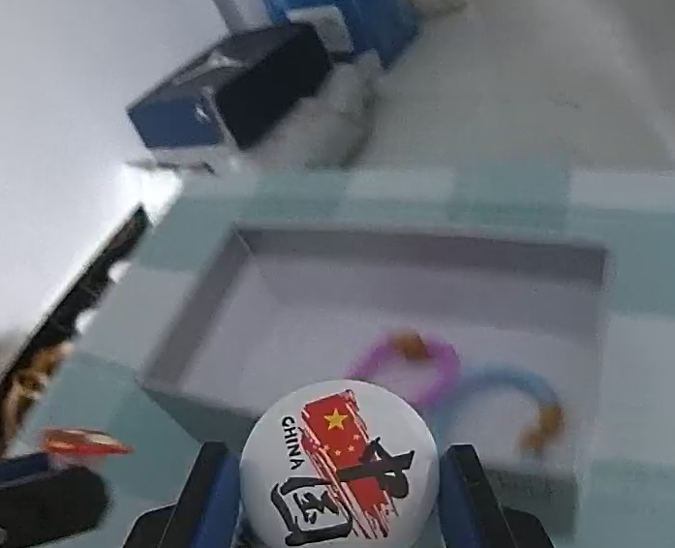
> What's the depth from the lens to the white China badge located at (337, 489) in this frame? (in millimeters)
113 mm from the camera.
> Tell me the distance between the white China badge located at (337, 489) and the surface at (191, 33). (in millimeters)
Roughly 1295 mm.
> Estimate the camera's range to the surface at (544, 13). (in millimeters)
The surface at (544, 13) sits about 1400 mm away.
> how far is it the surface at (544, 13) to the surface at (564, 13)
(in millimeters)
Just about 53 mm.
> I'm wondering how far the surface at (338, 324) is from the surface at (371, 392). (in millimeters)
approx 179 mm
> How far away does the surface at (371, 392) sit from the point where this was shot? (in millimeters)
Roughly 126 mm from the viewpoint.
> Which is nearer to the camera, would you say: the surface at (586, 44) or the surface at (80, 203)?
The surface at (80, 203).
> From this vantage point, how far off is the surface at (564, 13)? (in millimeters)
Estimated at 1371 mm.
